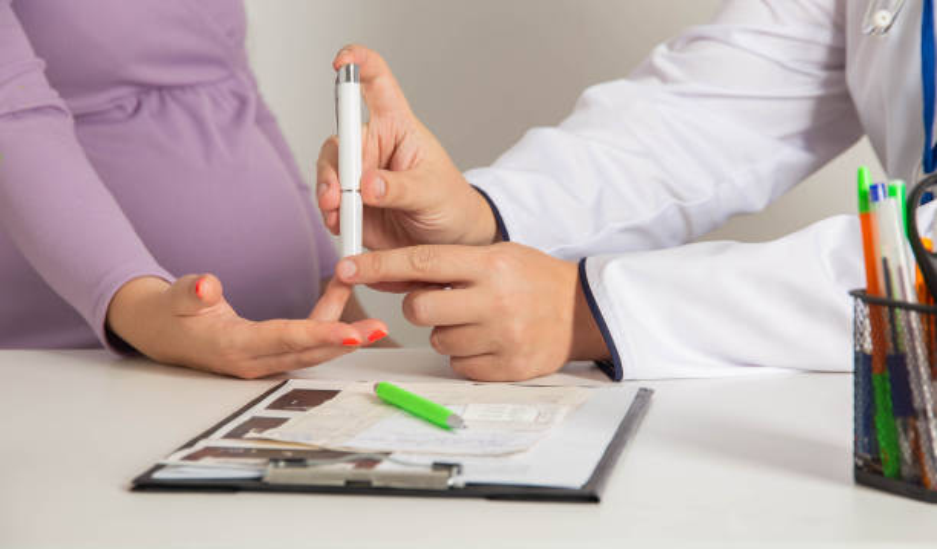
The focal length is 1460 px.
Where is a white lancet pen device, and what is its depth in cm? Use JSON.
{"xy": [349, 158], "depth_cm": 92.0}
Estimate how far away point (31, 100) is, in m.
1.053
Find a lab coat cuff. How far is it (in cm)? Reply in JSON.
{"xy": [602, 328], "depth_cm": 89.2}
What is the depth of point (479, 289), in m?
0.896
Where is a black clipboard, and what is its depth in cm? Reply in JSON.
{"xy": [453, 491], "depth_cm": 66.4}
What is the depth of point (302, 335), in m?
0.885
